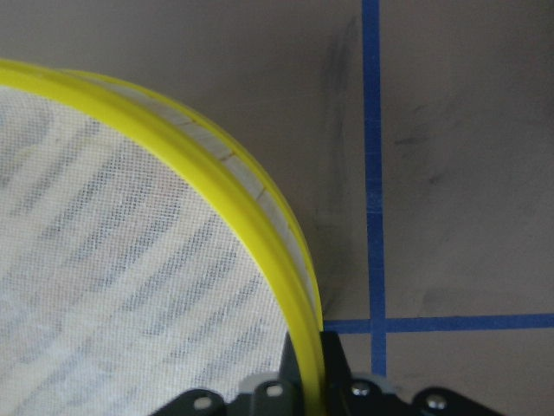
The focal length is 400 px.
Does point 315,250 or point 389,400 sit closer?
point 389,400

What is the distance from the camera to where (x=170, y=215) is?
0.14 metres

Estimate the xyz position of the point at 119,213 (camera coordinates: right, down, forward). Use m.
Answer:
(-0.059, 0.003, 0.146)

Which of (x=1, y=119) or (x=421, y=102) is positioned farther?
(x=421, y=102)

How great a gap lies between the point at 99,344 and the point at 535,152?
255mm

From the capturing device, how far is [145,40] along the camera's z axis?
0.24 metres

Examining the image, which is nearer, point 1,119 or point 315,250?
point 1,119

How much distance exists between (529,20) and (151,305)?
0.25m

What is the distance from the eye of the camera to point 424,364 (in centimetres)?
26.8

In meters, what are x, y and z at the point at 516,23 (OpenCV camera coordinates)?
(0.134, -0.104, 0.228)

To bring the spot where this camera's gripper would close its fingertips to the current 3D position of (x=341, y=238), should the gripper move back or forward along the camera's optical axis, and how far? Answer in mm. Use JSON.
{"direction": "forward", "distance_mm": 97}

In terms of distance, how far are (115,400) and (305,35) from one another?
21.2 cm

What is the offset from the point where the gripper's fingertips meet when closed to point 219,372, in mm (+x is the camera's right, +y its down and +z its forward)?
(-35, 5, -4)

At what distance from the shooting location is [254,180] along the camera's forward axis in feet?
0.45

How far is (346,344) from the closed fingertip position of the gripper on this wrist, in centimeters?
11.9

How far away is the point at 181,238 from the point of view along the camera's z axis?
0.482ft

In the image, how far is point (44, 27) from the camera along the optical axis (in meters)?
0.25

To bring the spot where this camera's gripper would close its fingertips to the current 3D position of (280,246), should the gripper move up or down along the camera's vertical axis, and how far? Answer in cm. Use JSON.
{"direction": "up", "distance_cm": 4.8}

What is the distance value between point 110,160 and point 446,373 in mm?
248

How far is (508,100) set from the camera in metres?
0.24

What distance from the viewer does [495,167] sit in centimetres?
24.3

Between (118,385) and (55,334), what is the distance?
33 mm

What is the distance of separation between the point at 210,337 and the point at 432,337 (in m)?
0.17

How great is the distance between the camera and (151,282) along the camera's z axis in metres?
0.15

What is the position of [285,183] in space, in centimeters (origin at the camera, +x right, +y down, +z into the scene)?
(0.2, -1.4, 25.3)

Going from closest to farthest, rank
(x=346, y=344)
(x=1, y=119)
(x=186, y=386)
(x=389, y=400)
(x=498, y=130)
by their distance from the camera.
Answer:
(x=389, y=400), (x=1, y=119), (x=186, y=386), (x=498, y=130), (x=346, y=344)

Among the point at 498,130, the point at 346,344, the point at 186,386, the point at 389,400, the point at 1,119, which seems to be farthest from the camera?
the point at 346,344
